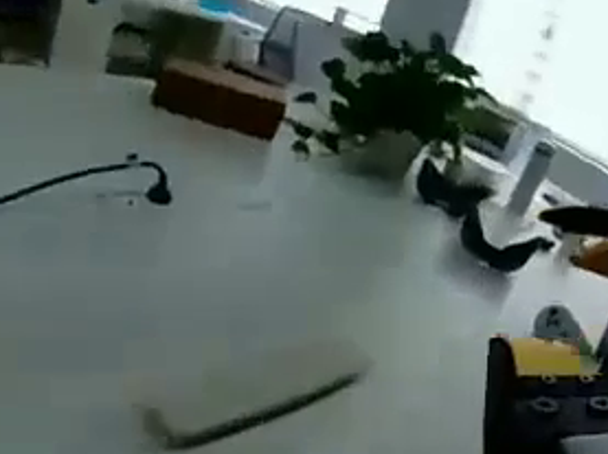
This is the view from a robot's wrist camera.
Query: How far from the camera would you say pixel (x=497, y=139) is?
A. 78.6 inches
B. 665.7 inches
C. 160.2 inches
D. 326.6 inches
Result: A
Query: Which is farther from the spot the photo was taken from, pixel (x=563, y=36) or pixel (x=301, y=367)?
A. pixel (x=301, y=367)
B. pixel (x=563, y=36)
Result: B
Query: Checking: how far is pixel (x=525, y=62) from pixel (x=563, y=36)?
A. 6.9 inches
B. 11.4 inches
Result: B
